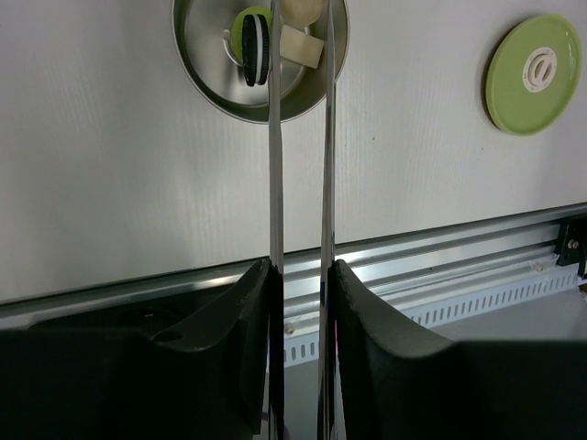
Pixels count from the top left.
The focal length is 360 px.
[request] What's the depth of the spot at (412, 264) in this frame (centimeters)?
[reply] 41.7 cm
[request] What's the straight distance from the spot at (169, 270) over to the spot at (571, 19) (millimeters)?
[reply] 477 mm
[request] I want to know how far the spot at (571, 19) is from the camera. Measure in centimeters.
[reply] 36.7 cm
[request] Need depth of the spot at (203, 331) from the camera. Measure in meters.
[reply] 0.076 m
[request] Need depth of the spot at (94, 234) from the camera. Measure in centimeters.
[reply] 29.8 cm
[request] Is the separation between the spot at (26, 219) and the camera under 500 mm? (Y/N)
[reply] Y
